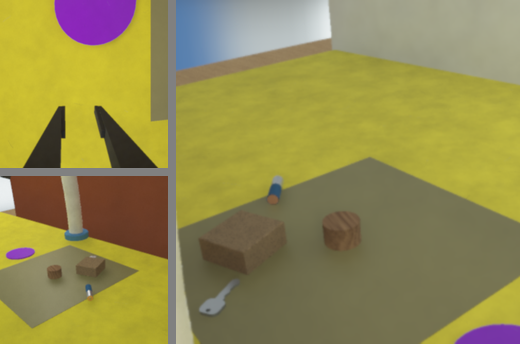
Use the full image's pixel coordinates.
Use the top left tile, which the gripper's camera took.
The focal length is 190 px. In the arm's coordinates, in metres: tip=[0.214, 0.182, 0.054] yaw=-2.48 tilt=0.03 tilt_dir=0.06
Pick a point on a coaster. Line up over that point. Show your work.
Coaster: at (95, 5)
Where the gripper would land: (75, 59)
Gap right in the image: about 0.022 m
Gap up in the image: about 0.065 m
Image right, in the arm's axes = (cos(yaw), sin(yaw)) = (cos(-2.48), sin(-2.48)) = (-0.789, -0.614)
Image up, in the arm's axes = (-sin(yaw), cos(yaw)) = (0.614, -0.789)
Move = gap right * image right + gap up * image up = 0.022 * (-0.789, -0.614) + 0.065 * (0.614, -0.789) = (0.023, -0.065) m
Goal = tip + move = (0.214, 0.182) + (0.023, -0.065) = (0.237, 0.117) m
Distance to move = sqrt(0.023^2 + (-0.065)^2) = 0.069 m
Lined up to begin with (within 0.02 m)? 0.069 >= 0.02, so no
